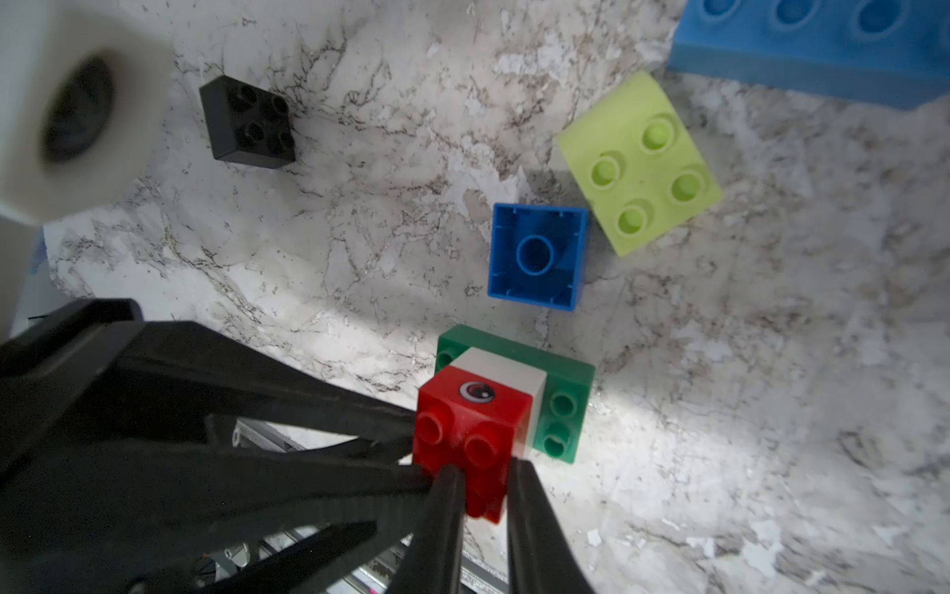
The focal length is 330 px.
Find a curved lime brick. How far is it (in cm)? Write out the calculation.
Location: (641, 172)
Endpoints: (599, 102), (672, 227)
Size in pixels = sqrt((672 - 599)^2 + (227 - 102)^2) = 145 px
Actual size: about 4.4 cm
Depth = focal length * actual size / size in pixels = 330 * 4.4 / 145 = 10.0 cm
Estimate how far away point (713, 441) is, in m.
0.122
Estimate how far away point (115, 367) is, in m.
0.078
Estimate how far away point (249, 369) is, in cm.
8.8
